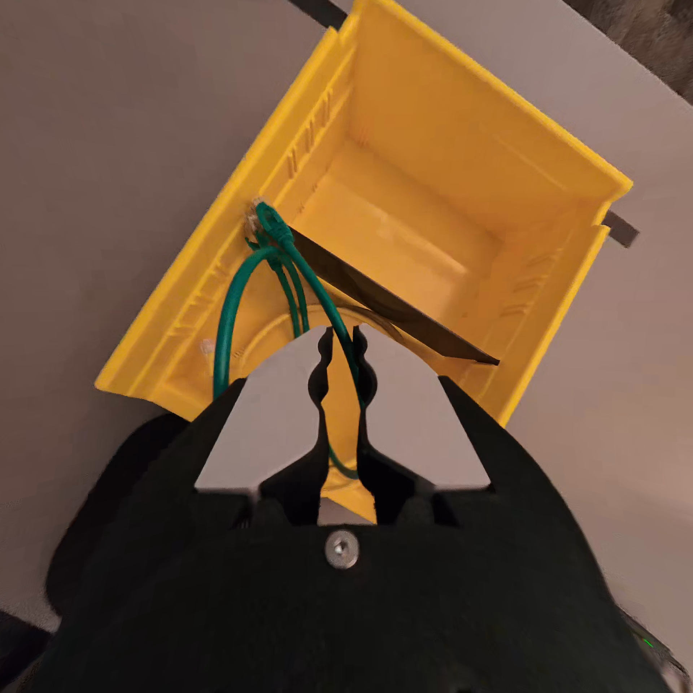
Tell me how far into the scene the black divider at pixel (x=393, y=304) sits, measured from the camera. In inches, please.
8.5 inches
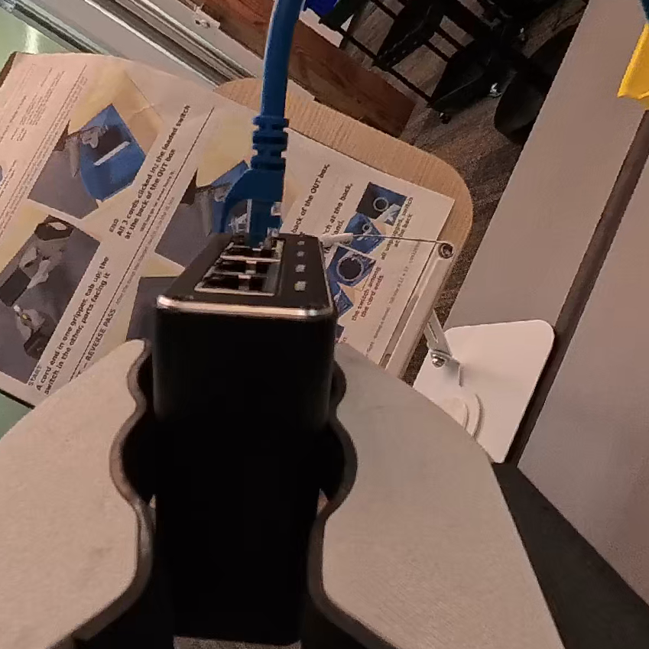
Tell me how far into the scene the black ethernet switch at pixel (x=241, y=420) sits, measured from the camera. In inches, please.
3.7 inches
